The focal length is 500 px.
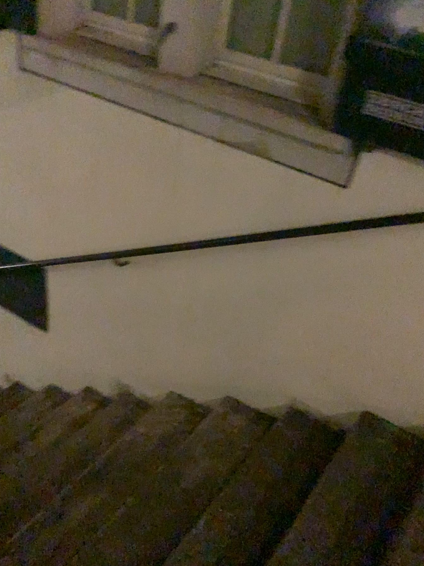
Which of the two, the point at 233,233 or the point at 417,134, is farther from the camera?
the point at 233,233

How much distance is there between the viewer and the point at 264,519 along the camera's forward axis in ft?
5.79

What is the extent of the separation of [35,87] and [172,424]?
172 cm

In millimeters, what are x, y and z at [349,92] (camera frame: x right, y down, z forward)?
(435, -604, 1564)

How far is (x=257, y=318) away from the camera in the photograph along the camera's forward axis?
7.17 feet

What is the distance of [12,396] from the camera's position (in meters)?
3.27

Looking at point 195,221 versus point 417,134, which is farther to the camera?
point 195,221

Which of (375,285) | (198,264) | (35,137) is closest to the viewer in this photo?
(375,285)

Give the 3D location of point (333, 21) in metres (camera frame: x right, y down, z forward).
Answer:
(0.43, -0.94, 1.77)

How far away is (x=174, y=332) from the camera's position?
2.51 meters

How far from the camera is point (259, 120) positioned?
5.71 feet

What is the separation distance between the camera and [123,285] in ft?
8.46

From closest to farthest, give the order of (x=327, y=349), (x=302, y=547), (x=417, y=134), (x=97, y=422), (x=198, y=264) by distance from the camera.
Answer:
(x=417, y=134)
(x=302, y=547)
(x=327, y=349)
(x=198, y=264)
(x=97, y=422)

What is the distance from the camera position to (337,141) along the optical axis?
164 centimetres

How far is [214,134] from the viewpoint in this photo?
1.90 meters

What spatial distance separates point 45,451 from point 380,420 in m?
1.66

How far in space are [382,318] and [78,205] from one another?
5.04ft

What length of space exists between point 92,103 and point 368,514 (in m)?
1.91

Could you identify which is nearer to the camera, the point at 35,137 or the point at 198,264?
the point at 198,264

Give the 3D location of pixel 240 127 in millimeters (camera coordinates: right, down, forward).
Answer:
(107, -573, 1828)

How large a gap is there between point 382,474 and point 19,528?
1.46 m

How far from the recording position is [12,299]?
10.4 feet

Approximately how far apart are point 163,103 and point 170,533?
1.62m
